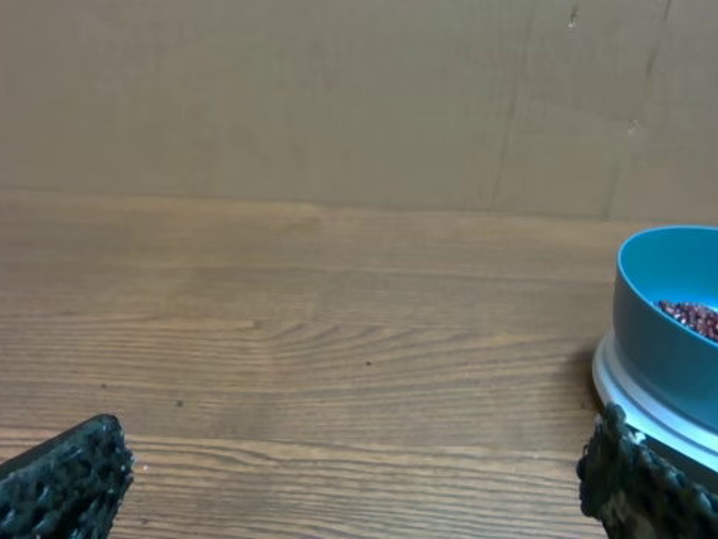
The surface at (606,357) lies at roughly 332 mm from the camera.
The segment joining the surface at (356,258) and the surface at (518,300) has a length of 165 mm.
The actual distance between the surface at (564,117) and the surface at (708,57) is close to 160 mm.
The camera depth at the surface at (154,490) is 267 mm.
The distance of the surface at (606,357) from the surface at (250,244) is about 354 mm.
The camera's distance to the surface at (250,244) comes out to 520 mm.
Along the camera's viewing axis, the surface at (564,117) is 565 mm out.
